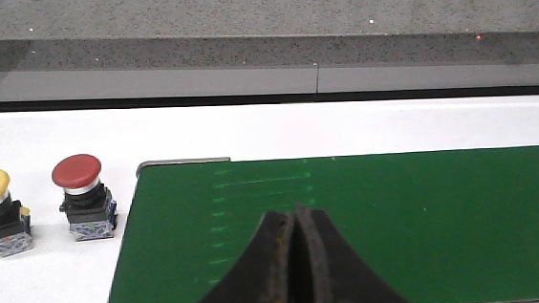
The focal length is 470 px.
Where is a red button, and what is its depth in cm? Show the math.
Pixel: (75, 171)
Endpoints: (53, 171), (99, 171)
Size in pixels = 99 - 53 = 46 px
Real size ≈ 3.7 cm
Distance = focal length * real size / size in pixels = 470 * 3.7 / 46 = 37.8 cm
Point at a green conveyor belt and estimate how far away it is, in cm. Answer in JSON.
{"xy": [461, 227], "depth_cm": 35.0}
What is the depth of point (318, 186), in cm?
38.3
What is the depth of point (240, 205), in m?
0.367
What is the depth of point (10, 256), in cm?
41.2
